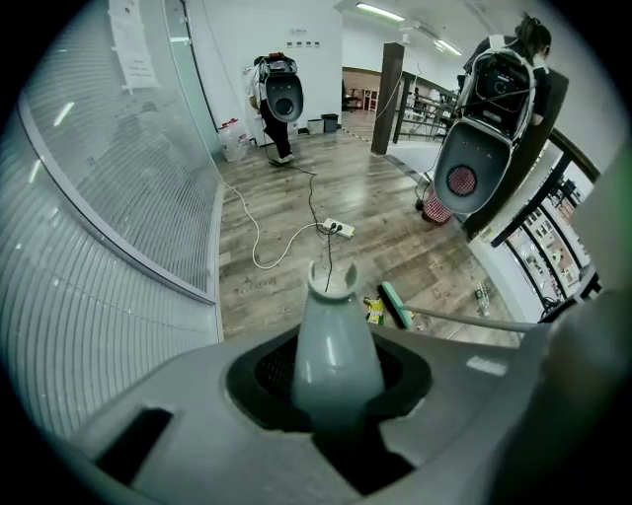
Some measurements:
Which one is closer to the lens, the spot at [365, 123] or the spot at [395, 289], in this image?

spot at [395, 289]

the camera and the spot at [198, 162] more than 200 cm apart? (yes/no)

No.

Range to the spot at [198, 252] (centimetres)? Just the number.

75.1

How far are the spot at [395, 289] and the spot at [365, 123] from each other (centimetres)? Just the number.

355.9

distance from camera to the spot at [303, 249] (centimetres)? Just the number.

90.9

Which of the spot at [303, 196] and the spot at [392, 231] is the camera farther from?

spot at [303, 196]

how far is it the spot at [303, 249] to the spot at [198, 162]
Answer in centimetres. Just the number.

114.5

